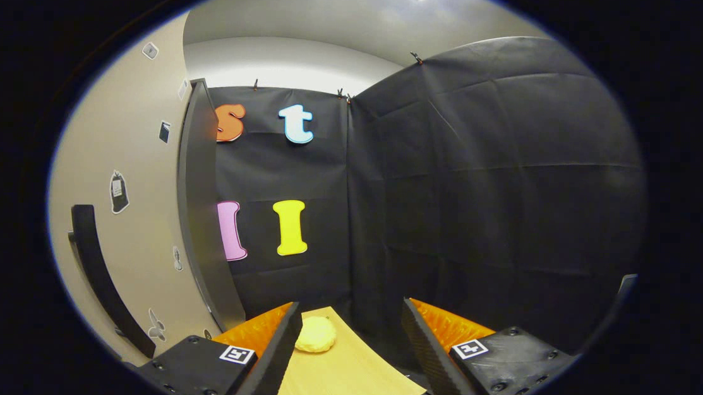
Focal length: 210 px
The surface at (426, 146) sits 74.5 cm from the camera.
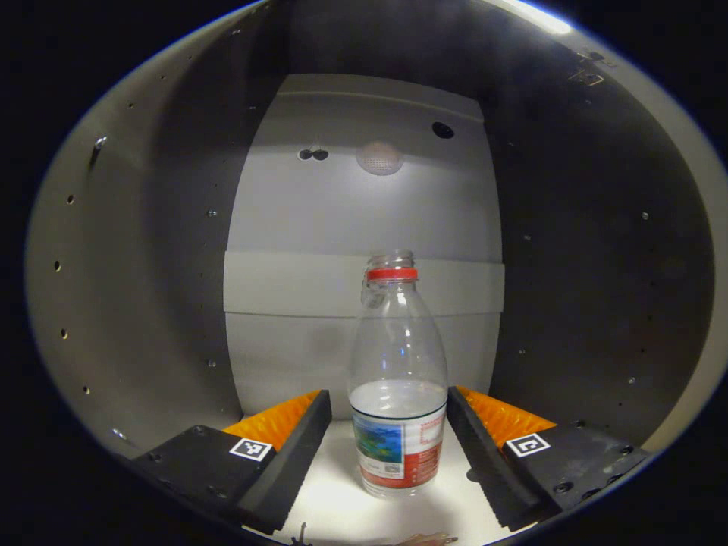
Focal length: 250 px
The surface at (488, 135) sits 30.5 cm from the camera.
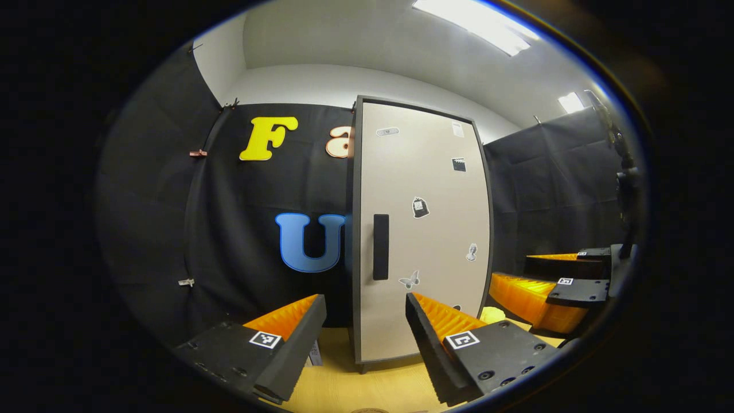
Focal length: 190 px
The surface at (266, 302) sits 64.9 cm from the camera.
